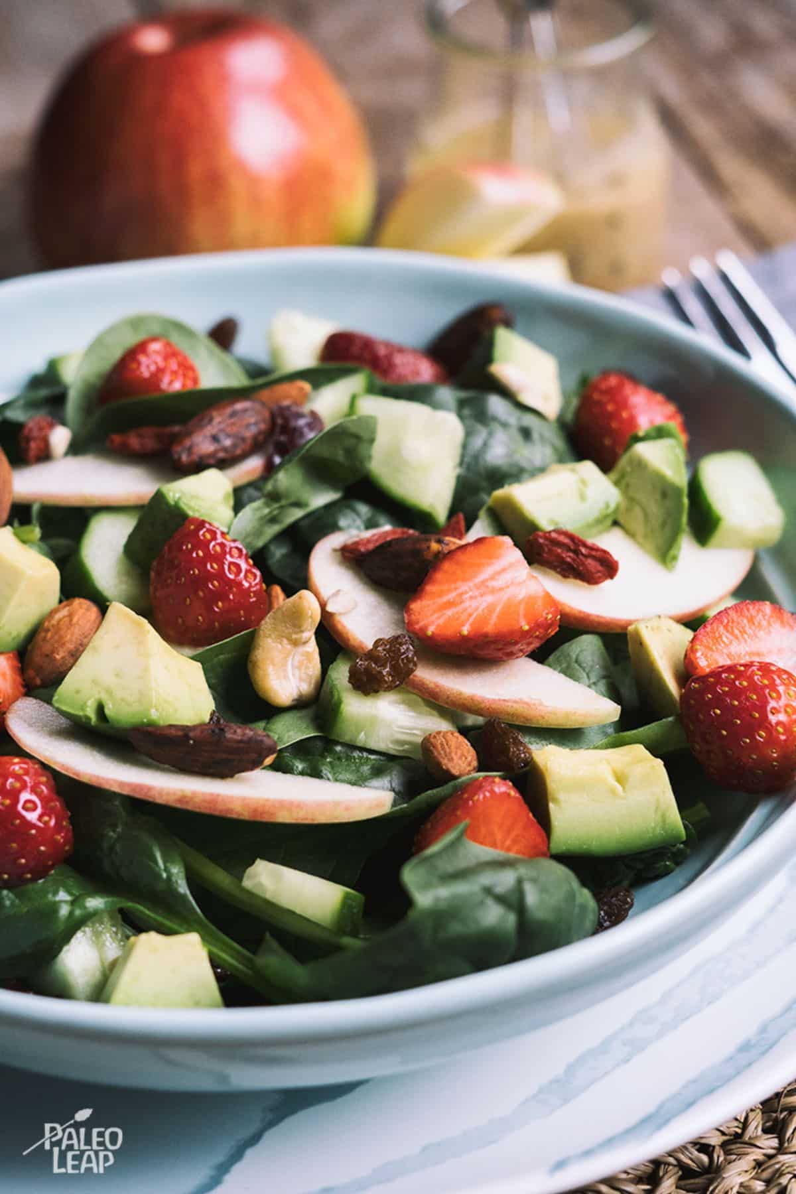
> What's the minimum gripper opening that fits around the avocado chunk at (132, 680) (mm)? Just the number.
29
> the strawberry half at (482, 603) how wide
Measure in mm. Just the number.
25
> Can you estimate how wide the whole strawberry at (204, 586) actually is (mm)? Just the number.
27
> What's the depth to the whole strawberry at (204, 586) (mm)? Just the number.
420
